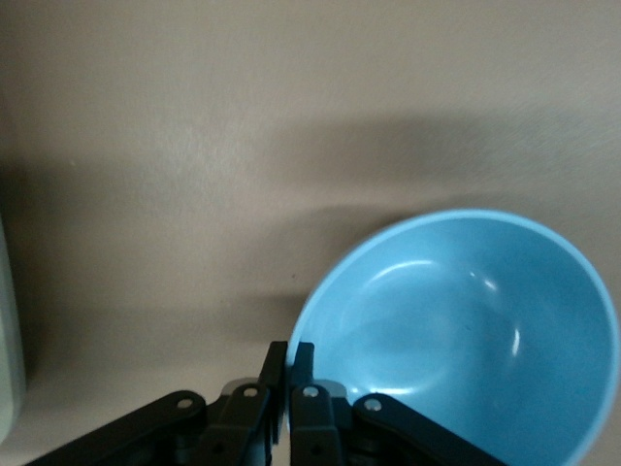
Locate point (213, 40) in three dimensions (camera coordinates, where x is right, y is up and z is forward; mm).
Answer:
(-45, 89, 169)

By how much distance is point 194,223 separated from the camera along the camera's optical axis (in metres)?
0.187

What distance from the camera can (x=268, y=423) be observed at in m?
0.116

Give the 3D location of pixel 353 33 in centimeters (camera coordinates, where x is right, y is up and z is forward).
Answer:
(1.8, 9.1, 16.8)

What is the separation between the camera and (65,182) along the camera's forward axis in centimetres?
18.4

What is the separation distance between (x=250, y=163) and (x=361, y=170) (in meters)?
0.053

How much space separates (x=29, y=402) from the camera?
0.209 m

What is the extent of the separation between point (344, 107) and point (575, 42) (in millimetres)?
106

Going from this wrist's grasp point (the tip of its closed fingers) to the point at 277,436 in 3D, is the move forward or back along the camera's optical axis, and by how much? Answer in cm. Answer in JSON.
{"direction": "back", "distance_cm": 3.4}

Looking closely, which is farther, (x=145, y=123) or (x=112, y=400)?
(x=112, y=400)

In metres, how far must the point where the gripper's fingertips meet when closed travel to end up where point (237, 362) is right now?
0.048

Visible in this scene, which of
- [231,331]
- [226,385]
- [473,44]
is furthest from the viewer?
[231,331]

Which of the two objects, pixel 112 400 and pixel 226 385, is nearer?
pixel 226 385

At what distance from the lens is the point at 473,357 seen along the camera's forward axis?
0.190 m

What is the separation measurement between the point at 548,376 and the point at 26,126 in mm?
271

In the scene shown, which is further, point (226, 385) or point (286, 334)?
point (286, 334)

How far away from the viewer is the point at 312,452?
85 millimetres

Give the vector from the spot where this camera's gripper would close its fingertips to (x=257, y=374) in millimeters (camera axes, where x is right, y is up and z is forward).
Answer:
(-20, -12, 38)

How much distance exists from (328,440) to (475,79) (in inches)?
6.37

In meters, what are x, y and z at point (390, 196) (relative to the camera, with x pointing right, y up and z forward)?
(0.037, 0.020, 0.182)

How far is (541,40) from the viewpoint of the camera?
167mm

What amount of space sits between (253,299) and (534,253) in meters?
0.133

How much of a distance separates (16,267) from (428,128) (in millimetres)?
219

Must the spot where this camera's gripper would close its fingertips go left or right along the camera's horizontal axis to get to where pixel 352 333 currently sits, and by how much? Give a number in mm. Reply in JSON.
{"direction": "right", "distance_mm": 30}

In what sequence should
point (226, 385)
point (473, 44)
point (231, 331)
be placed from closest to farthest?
point (226, 385)
point (473, 44)
point (231, 331)

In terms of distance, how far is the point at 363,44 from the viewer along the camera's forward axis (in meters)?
0.169

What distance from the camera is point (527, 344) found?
0.179 metres
